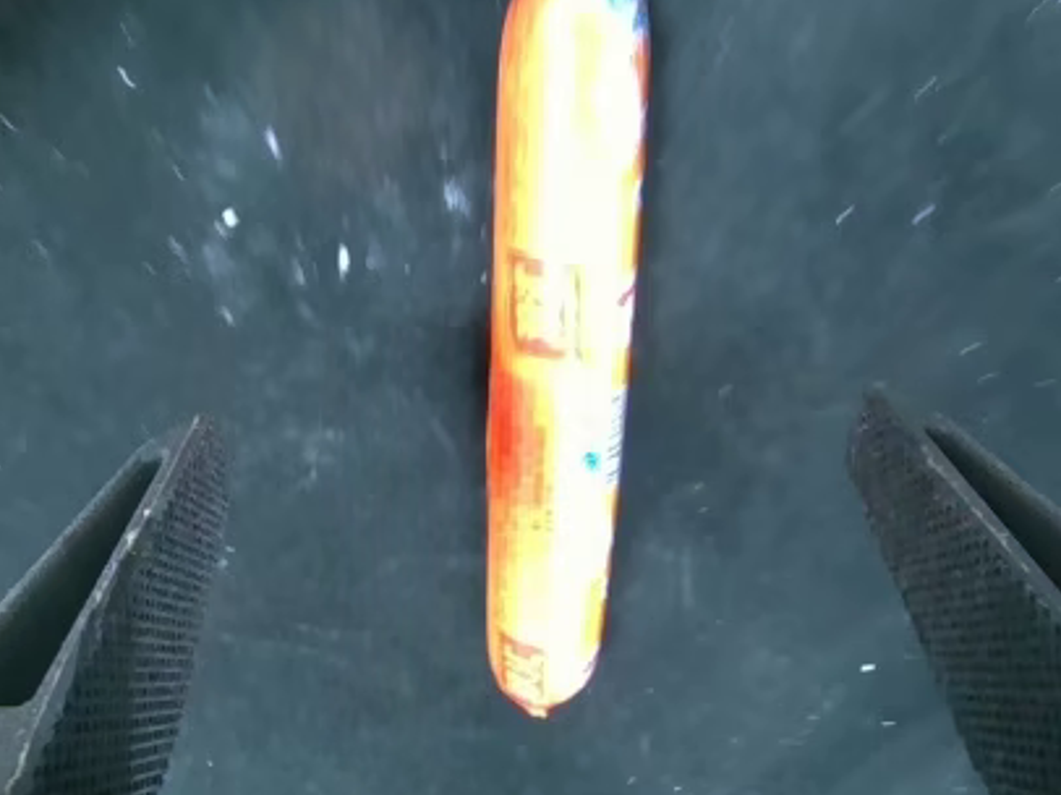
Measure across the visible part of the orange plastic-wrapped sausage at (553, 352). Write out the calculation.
True span ≈ 2.8 cm
Opposite edges: (492, 350), (628, 355)
Apparent span = √((628 - 492)² + (355 - 350)²) = 136 px
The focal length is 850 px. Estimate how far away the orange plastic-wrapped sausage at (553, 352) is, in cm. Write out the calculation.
Depth = focal length × true span / apparent span = 850 × 2.8 / 136 = 17.5 cm
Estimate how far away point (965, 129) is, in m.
0.184
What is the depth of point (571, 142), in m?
0.157
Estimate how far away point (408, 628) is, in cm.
22.6
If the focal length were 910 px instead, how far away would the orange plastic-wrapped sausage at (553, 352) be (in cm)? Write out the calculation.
Depth = focal length × true span / apparent span = 910 × 2.8 / 136 = 18.7 cm
